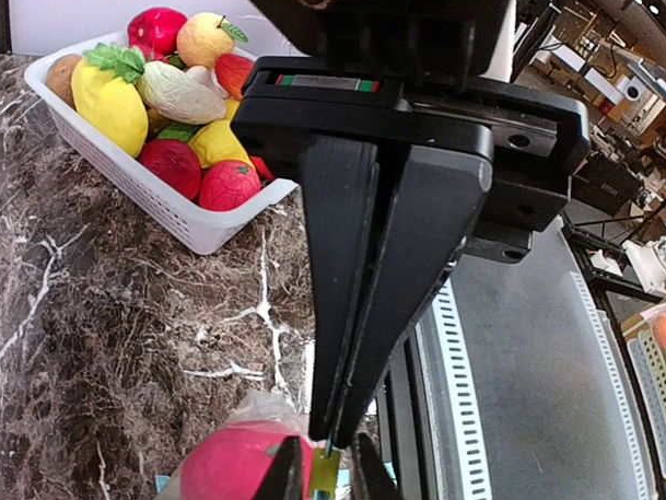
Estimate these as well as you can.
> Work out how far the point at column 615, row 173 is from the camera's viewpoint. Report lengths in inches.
110 inches
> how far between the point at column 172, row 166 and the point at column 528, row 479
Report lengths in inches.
20 inches
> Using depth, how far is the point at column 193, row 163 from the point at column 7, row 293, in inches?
9 inches
